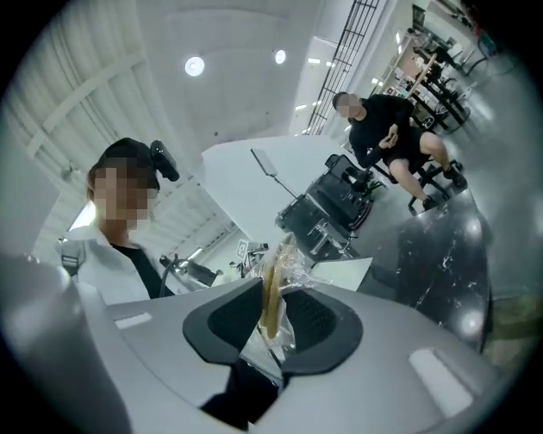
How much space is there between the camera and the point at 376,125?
2.347 feet

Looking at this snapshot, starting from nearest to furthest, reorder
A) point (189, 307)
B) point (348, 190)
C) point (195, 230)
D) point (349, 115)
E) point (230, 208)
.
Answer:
1. point (189, 307)
2. point (349, 115)
3. point (230, 208)
4. point (348, 190)
5. point (195, 230)

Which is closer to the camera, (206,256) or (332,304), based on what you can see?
(332,304)

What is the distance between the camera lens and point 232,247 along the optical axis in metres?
4.002

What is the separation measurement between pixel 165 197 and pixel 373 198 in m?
3.615

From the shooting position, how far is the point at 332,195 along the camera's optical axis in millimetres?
1941

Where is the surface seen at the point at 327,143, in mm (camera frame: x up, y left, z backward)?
(2168, -1626, -3337)

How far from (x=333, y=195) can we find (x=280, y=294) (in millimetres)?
2131

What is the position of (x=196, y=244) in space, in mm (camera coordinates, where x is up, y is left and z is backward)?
(-800, 2186, -3502)

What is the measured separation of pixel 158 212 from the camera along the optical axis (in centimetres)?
175.2

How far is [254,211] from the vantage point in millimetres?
1564

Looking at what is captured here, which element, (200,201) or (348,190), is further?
(200,201)

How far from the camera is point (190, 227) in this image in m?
2.889

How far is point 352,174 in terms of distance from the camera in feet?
6.720

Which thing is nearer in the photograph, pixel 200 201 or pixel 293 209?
pixel 293 209

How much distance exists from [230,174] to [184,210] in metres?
1.419

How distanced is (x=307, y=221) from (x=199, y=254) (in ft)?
11.891

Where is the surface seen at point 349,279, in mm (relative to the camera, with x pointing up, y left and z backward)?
(-199, -246, -353)

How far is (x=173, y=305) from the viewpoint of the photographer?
5.6cm

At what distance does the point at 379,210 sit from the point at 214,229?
13.087ft

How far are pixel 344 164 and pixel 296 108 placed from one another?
5.050 m

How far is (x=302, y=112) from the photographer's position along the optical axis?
4.976 meters

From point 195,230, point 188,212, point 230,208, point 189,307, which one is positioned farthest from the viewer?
point 195,230
